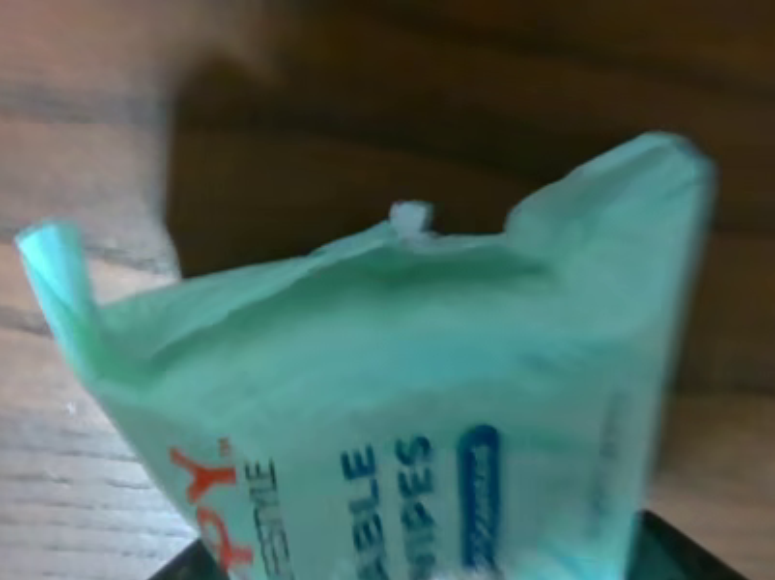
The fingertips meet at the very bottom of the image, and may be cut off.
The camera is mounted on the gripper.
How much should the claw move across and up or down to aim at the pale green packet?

Left: 0.3 cm, then up: 3.2 cm.

